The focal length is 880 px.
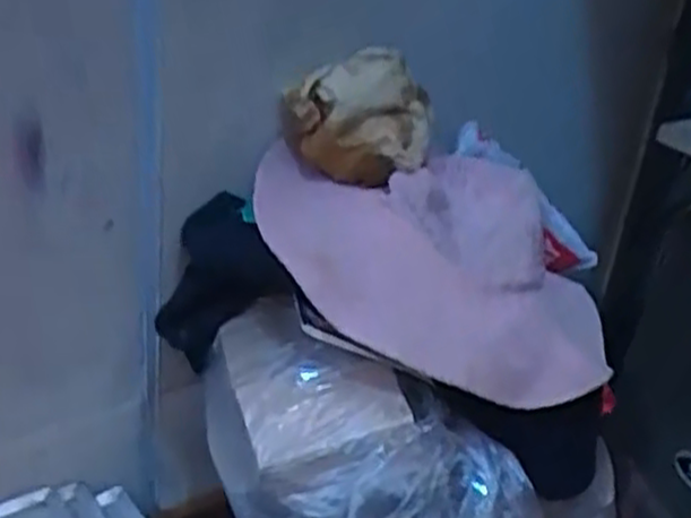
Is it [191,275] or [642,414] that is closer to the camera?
[191,275]

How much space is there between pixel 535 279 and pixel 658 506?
1.133ft

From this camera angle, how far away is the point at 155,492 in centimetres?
94.7

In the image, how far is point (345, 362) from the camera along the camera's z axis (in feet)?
2.227

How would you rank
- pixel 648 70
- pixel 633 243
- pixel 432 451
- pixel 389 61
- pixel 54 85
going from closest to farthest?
1. pixel 54 85
2. pixel 432 451
3. pixel 389 61
4. pixel 648 70
5. pixel 633 243

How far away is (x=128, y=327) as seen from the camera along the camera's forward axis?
2.721ft

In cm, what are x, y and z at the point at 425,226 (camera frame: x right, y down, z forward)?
(6.3, -2.5, 69.2)

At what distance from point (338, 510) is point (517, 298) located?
0.219m

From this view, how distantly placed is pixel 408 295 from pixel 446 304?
33mm

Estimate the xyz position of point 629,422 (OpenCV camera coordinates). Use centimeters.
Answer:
(29.3, 16.9, 89.6)

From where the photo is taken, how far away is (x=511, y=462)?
70.1cm

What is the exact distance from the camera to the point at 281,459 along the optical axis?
646mm

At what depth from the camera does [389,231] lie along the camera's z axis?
679mm

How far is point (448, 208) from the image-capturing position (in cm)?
77.1

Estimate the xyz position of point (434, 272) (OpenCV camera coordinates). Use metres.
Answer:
(0.069, 0.010, 0.676)

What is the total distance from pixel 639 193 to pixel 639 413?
1.019 feet

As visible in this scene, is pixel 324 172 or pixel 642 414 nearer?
pixel 324 172

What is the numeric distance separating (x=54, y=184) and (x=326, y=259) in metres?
0.235

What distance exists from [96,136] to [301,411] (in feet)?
0.825

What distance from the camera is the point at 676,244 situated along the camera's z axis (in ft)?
2.675

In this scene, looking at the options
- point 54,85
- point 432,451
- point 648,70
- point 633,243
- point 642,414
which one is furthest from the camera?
point 633,243

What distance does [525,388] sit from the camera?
26.60 inches

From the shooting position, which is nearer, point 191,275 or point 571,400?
point 571,400
